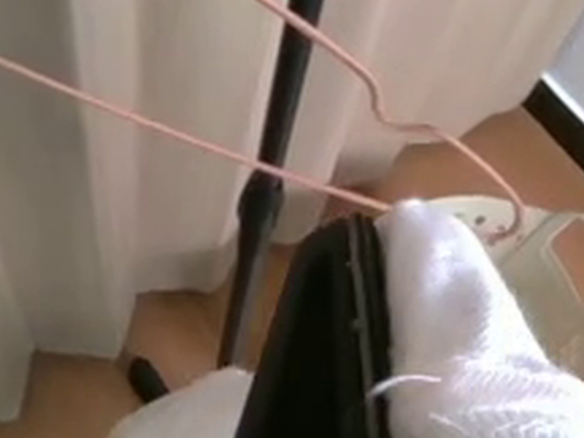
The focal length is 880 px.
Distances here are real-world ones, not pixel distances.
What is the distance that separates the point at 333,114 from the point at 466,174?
555 mm

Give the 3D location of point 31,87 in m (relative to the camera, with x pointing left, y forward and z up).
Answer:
(0.245, 0.842, 0.121)

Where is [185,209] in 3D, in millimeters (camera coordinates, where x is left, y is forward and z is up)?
(158, 1301, 12)

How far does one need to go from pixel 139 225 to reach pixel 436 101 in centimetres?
56.7

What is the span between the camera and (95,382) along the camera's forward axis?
56.47 inches

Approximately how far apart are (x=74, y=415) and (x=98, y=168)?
576 millimetres

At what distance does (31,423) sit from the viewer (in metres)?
1.38

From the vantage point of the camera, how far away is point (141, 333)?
1.49 m

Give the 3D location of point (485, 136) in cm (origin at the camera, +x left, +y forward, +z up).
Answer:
(-39.1, 182.4, 16.6)

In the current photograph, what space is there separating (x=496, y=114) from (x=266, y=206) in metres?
1.23

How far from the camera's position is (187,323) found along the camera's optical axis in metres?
1.52

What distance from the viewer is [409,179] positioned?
173.3 cm

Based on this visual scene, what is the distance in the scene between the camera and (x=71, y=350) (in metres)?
1.39

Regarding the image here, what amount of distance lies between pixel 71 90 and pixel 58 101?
3.2 centimetres

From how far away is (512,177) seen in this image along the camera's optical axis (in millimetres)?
1780

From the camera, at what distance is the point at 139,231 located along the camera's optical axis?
1.32 m

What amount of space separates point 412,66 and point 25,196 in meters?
0.63

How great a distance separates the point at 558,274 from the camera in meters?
1.36
